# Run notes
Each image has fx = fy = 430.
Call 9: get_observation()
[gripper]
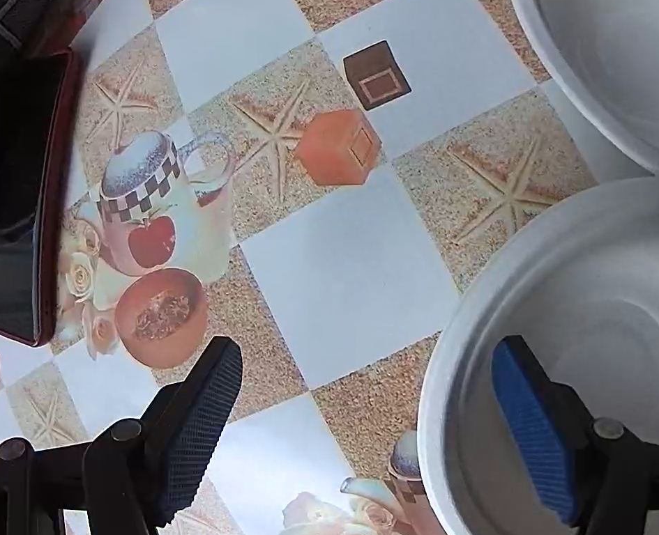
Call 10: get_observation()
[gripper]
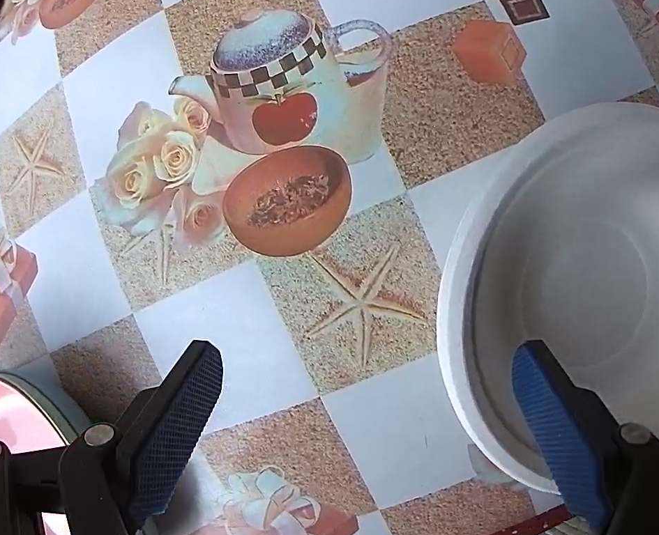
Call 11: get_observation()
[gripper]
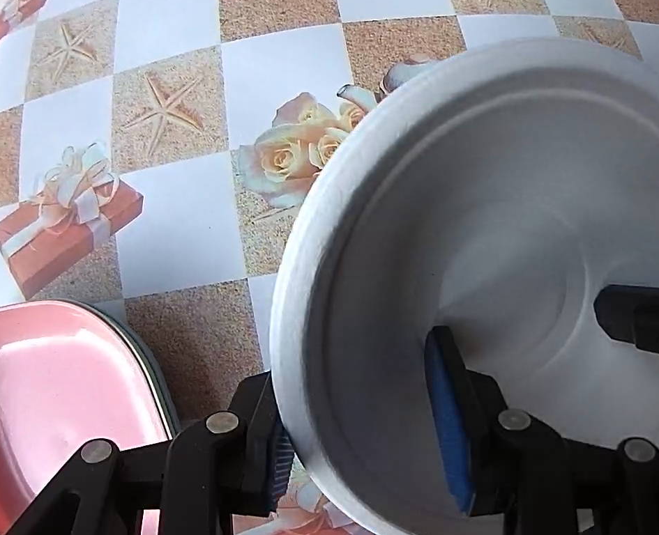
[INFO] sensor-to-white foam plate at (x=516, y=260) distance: 124 millimeters.
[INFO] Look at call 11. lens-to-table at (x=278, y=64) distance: 207 millimeters.
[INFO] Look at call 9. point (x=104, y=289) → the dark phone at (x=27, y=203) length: 72 millimeters.
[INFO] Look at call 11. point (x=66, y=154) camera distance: 204 millimeters.
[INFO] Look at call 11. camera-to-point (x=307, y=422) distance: 92 millimeters.
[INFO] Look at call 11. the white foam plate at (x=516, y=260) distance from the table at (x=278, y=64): 158 millimeters.
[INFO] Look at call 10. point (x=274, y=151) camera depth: 169 millimeters.
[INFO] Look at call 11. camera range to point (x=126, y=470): 74 millimeters.
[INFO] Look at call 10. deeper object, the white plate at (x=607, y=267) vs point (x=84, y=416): Point (x=84, y=416).
